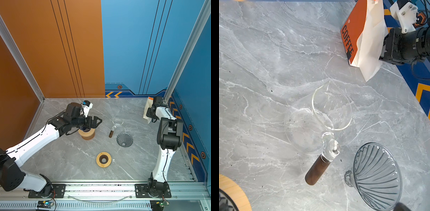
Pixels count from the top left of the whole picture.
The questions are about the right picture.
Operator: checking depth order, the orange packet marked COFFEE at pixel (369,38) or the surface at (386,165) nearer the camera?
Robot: The surface at (386,165)
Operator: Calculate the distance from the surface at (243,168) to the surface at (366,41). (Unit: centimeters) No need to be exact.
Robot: 42 cm
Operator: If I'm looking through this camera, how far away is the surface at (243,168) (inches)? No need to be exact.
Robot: 11 in
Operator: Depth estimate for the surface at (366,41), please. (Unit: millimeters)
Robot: 478 mm
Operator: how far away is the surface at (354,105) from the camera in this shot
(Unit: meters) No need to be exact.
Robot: 0.46 m
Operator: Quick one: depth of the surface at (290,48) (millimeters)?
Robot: 432 mm
